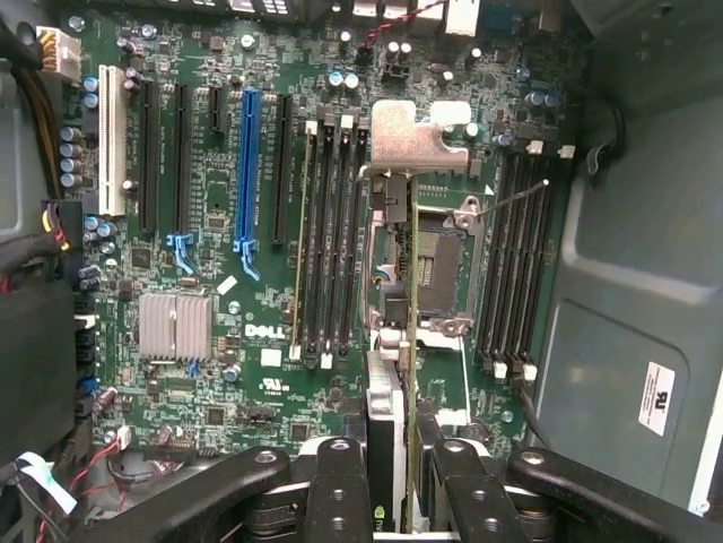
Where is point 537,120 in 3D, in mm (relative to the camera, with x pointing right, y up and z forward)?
(113, 100, 282)

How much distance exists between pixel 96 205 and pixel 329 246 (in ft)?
0.48

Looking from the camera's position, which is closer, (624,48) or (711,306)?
(711,306)

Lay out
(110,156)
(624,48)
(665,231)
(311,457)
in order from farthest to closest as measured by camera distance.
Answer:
1. (110,156)
2. (624,48)
3. (665,231)
4. (311,457)

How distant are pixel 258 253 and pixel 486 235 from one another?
0.15 meters

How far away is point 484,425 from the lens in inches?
12.22

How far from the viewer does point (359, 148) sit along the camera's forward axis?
0.907ft

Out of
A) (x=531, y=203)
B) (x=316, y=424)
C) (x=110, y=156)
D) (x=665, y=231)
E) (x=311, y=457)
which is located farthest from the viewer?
(x=316, y=424)

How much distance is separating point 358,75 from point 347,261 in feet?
0.38

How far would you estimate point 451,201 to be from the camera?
0.29 meters

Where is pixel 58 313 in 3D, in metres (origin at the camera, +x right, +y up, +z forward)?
(-0.173, -0.021, 0.251)

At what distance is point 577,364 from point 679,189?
0.378 feet

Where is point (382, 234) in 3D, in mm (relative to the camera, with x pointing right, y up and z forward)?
(14, 27, 288)

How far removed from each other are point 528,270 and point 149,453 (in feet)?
0.95

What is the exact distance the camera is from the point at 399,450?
0.420 ft

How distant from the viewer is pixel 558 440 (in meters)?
0.28

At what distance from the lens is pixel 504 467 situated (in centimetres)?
10.4

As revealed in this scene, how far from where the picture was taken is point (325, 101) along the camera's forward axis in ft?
0.90

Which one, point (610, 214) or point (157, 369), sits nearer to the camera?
point (610, 214)

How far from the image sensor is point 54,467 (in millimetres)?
261

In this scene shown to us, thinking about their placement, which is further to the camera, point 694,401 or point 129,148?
point 129,148

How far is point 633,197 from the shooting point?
23.4 centimetres

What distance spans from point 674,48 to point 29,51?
0.31 m
